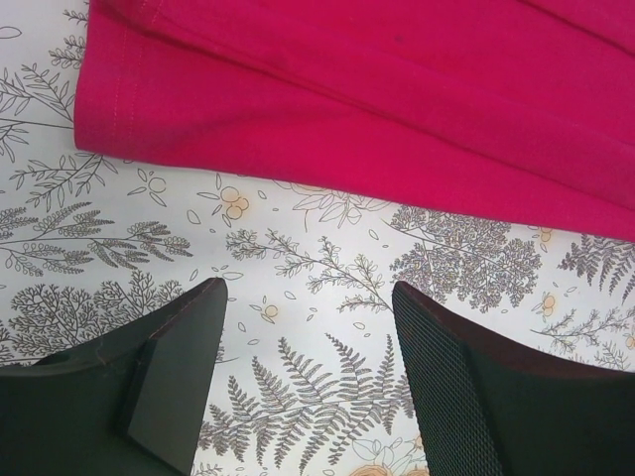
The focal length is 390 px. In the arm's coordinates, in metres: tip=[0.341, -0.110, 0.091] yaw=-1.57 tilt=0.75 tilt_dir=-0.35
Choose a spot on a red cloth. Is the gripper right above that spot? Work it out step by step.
Red cloth: pixel (486, 108)
Where the gripper would land: (266, 250)
Error right in the picture ≈ 0.133 m
Error up in the picture ≈ 0.083 m
Picture right, in the arm's axes = (cos(yaw), sin(yaw)) = (cos(-1.57), sin(-1.57)) = (0.001, -1.000)
Picture up, in the arm's axes = (-sin(yaw), cos(yaw)) = (1.000, 0.001)
Move = error right × picture right + error up × picture up = 0.133 × (0.001, -1.000) + 0.083 × (1.000, 0.001) = (0.083, -0.133) m
Goal = tip + move = (0.341, -0.110) + (0.083, -0.133) = (0.424, -0.243) m
Distance to move = √(0.083² + (-0.133)²) = 0.157 m
Lined up (within 0.02 m)? 0.157 ≥ 0.02, so no
